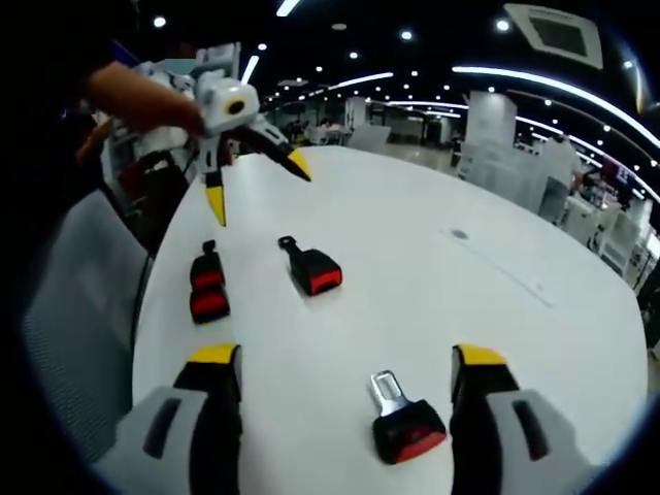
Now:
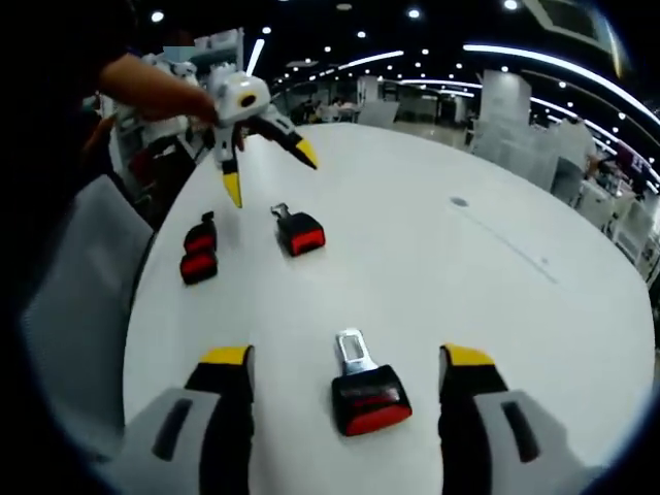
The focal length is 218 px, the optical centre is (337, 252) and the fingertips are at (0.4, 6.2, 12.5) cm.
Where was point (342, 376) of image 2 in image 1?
[383, 415]
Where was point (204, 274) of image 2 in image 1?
[217, 314]
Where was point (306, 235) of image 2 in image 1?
[325, 275]
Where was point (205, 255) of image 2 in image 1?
[216, 293]
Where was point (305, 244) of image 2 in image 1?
[323, 284]
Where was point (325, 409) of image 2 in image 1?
[366, 445]
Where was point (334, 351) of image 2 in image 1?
[368, 391]
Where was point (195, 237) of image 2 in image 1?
[201, 272]
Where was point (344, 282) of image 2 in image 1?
[366, 322]
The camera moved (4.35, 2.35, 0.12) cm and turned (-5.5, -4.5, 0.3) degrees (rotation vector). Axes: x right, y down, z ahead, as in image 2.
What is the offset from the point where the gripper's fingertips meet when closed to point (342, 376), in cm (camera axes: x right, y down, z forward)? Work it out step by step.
Match in image 1: (383, 415)
Lens distortion: too large to triangulate
Depth: about 13.5 cm
Right of the camera: about 0.4 cm
Down from the camera: about 8.7 cm
Offset = (right, down, depth) - fingertips = (0.4, 8.7, 13.5) - (0.4, 6.2, 12.5) = (0.0, 2.5, 1.0) cm
Would the fingertips close on that exact spot? no
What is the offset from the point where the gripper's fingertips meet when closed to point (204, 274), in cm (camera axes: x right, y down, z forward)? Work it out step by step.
Match in image 1: (217, 314)
Lens distortion: too large to triangulate
Depth: about 23.8 cm
Right of the camera: about -16.9 cm
Down from the camera: about 2.9 cm
Offset = (right, down, depth) - fingertips = (-16.9, 2.9, 23.8) - (0.4, 6.2, 12.5) = (-17.3, -3.3, 11.3) cm
Would the fingertips close on that exact spot? no
